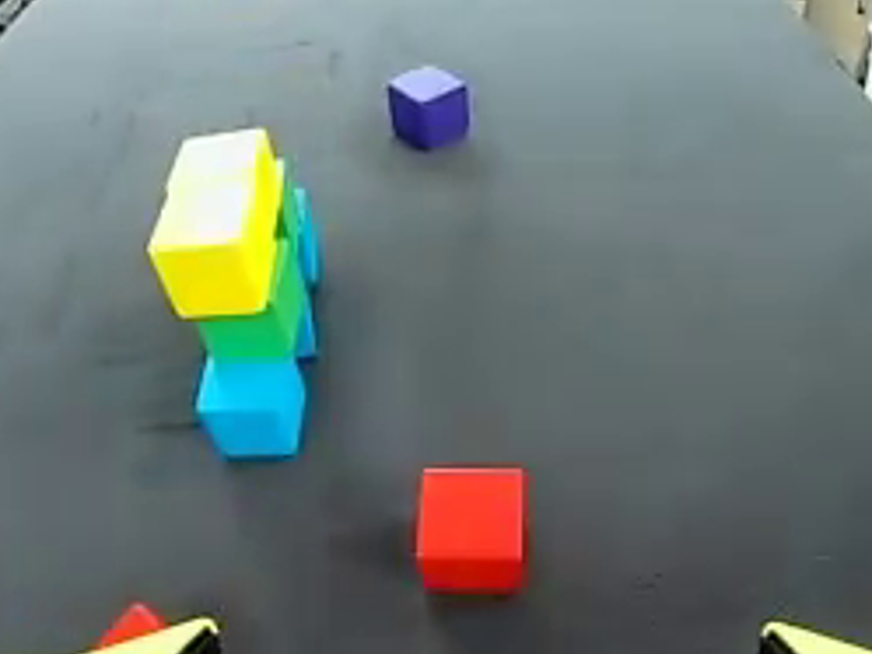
Input: Give me the range from the camera to the blue cube seen at <246, 400>. Measure in inches. Leave out the unit.
Output: 9.5
Input: Verify: width of the solid red cube seen at <471, 543> > 0.6 inches?
Output: yep
Input: Estimate how far from the lens the yellow cube seen at <215, 229> is. Measure in inches. Leave out the unit.
Output: 8.2
Input: If you measured straight from the yellow cube seen at <215, 229> to the solid red cube seen at <471, 543> with a ruler, what would you get, in inches? Leave out the unit.
Output: 4.8
